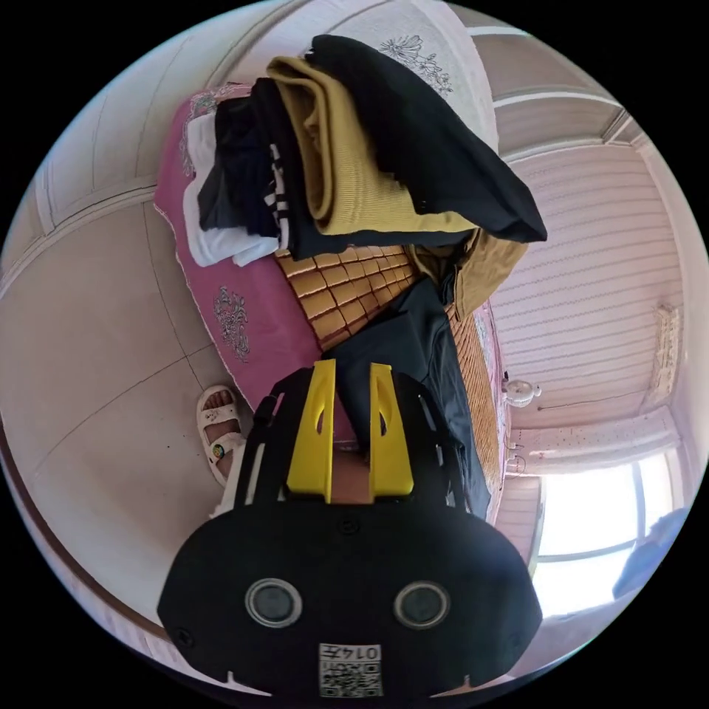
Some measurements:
Query: depth from camera for the spot at pixel (363, 442)
Result: 10 inches.
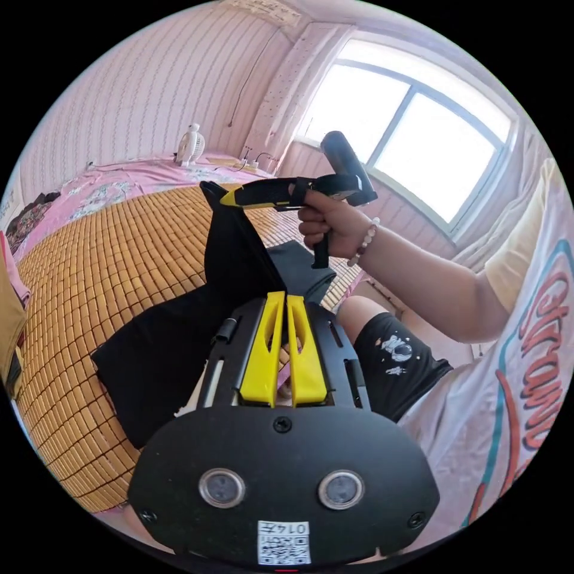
Query: depth from camera for the spot at pixel (187, 330)
Result: 10 inches.
